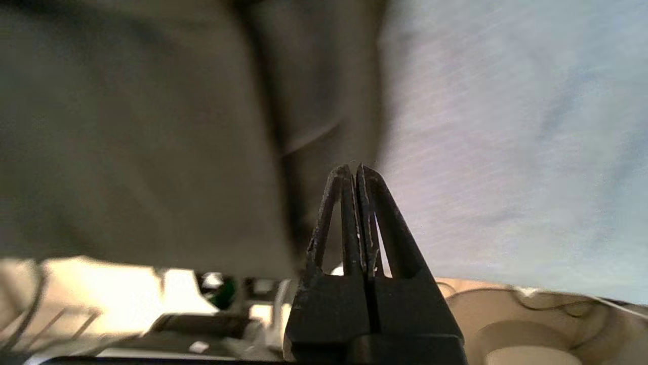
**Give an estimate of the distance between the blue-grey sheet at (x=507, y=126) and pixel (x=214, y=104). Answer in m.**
About 0.209 m.

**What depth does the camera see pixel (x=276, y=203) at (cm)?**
Roughly 24.6 cm from the viewpoint.

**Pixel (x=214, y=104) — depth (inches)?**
It's about 8.9 in away.

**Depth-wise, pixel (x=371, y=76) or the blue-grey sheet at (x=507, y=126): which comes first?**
pixel (x=371, y=76)

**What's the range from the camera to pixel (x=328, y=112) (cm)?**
Looks like 21.3 cm.

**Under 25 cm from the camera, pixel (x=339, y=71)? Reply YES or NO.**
YES

